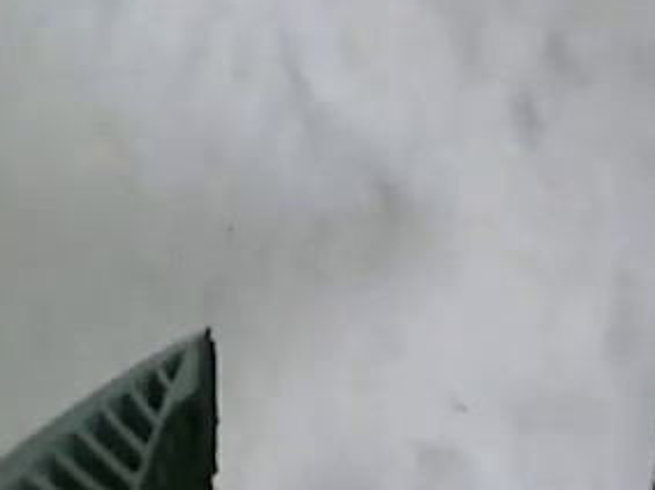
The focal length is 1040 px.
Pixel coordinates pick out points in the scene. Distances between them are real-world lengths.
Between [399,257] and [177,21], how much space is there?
2.36 inches

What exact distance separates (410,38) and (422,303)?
47 millimetres

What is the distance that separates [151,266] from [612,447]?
84 mm

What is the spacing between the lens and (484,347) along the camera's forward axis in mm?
180

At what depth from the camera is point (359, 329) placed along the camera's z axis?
0.599ft

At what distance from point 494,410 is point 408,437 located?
15mm

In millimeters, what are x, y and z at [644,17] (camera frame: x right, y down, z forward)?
(54, -39, 180)

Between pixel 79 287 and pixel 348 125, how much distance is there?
0.057 meters

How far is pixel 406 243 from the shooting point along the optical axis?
18.3cm

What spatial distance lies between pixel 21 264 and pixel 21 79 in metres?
0.035

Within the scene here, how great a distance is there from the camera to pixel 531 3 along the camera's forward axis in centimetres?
18.2

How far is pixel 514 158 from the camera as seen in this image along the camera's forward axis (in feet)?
0.594

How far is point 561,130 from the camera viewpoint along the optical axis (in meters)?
0.180

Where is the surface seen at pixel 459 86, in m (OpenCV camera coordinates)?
(0.023, -0.028, 0.183)

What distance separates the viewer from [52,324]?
0.190m

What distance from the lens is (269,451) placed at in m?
0.183

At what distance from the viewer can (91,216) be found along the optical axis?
190mm

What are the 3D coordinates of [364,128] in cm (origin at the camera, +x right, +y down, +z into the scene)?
(0.7, -2.1, 18.5)
